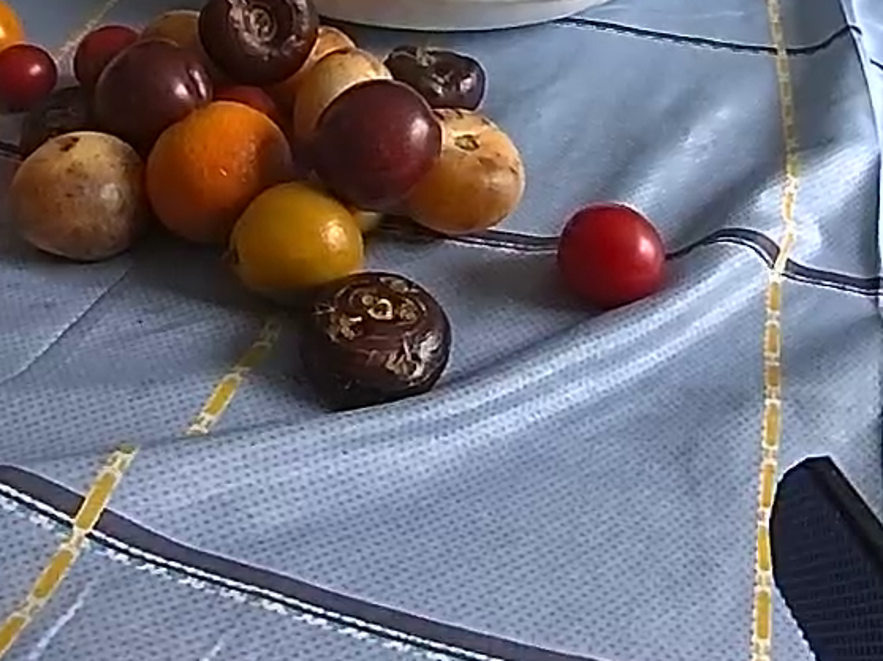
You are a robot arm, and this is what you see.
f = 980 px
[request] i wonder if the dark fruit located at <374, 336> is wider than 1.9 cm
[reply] Yes
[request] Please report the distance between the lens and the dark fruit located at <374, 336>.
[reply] ~25.5 cm
